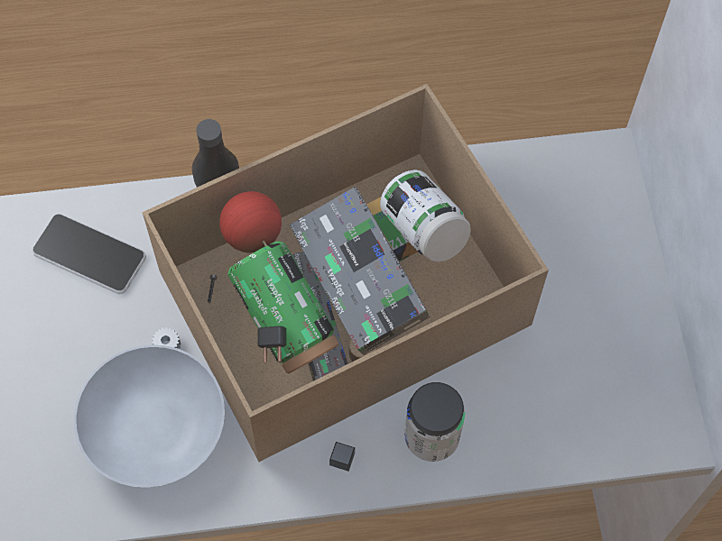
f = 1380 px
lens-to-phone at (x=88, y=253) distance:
6.0 ft.
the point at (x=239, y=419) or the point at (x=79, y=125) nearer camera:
The point at (x=239, y=419).
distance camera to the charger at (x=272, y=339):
5.4 ft.
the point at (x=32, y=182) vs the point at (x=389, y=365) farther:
The point at (x=32, y=182).
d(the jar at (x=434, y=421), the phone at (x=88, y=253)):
1.8 ft.
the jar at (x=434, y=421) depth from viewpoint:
5.4 ft.
